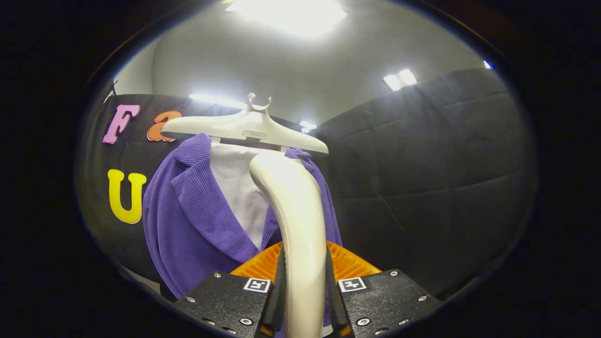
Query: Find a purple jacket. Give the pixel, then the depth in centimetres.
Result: x=188, y=226, 15.7cm
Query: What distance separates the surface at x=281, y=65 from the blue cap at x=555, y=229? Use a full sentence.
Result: I don't see a blue cap.
